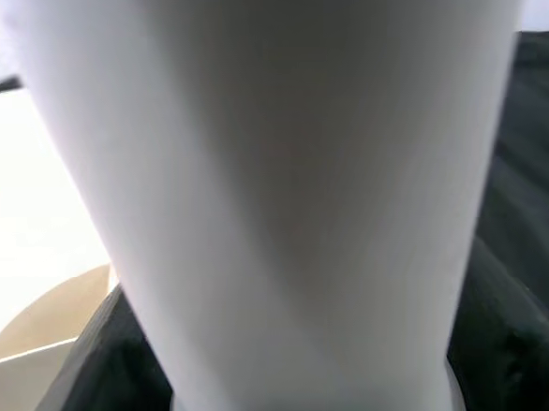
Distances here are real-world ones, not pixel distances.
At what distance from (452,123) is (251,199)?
0.029 m

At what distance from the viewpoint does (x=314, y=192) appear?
4.9 centimetres

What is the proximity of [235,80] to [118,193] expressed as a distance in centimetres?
2.4

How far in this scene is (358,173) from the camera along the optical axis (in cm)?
4.8

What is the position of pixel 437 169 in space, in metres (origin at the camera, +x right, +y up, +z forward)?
(0.022, 0.005, 0.052)

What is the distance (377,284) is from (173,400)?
44mm

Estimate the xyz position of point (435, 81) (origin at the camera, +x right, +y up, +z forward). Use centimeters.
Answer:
(2.0, 1.5, 4.6)

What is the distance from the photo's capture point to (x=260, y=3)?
0.038m

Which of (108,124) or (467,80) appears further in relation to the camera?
(467,80)

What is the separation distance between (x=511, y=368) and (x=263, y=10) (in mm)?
65

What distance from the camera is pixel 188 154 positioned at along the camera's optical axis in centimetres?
4.7

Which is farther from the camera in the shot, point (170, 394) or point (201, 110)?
point (170, 394)

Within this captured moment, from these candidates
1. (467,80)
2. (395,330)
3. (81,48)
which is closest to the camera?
(81,48)

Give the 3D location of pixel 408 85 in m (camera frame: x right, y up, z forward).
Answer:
(0.016, 0.014, 0.045)

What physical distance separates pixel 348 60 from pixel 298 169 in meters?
0.014

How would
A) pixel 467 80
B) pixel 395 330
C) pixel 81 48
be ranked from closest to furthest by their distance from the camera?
pixel 81 48
pixel 395 330
pixel 467 80

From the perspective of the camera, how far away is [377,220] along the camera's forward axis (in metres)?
0.052

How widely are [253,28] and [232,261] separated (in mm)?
31

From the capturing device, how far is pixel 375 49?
0.041 m

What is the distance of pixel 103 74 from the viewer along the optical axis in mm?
44

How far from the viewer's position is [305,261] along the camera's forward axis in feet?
0.177

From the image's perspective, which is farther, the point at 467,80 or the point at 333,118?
the point at 467,80

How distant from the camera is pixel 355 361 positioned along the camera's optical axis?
2.59 inches
